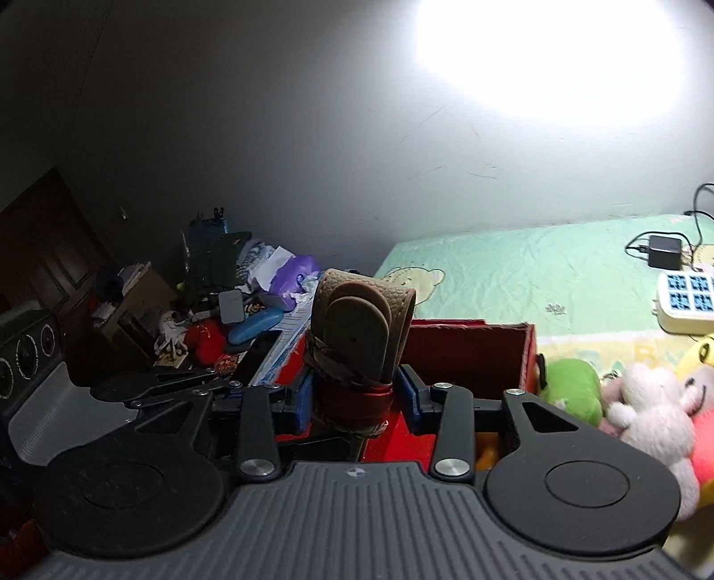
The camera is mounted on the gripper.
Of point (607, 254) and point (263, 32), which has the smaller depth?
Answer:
point (607, 254)
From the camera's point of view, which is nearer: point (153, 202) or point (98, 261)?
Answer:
point (153, 202)
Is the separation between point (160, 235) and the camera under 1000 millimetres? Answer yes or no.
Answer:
no
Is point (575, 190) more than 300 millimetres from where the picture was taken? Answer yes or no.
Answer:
yes
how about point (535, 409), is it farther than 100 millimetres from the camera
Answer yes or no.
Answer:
no
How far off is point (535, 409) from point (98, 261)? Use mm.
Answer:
2850 millimetres
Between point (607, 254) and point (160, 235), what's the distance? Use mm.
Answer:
1723 millimetres
